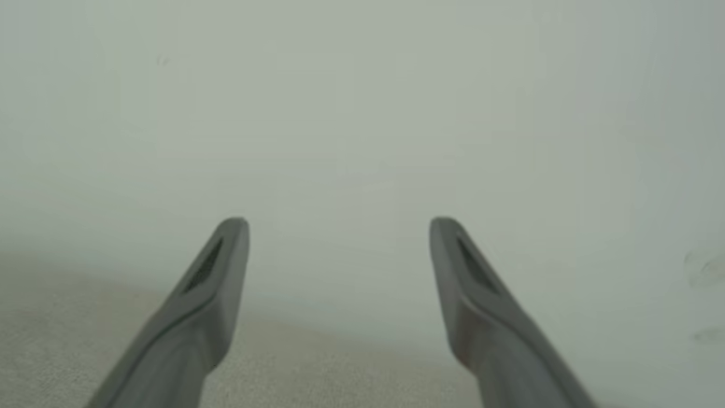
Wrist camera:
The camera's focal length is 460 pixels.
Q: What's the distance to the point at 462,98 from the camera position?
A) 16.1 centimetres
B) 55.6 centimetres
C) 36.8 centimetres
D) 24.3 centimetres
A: B
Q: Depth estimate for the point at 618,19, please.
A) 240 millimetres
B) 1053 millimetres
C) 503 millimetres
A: C
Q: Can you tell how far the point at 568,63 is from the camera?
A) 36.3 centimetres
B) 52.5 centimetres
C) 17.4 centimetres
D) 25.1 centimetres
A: B
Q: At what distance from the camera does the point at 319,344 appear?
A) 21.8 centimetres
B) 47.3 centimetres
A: B
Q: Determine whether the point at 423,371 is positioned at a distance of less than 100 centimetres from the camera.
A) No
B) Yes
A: B
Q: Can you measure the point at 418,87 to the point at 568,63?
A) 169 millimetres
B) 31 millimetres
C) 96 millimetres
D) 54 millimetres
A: A
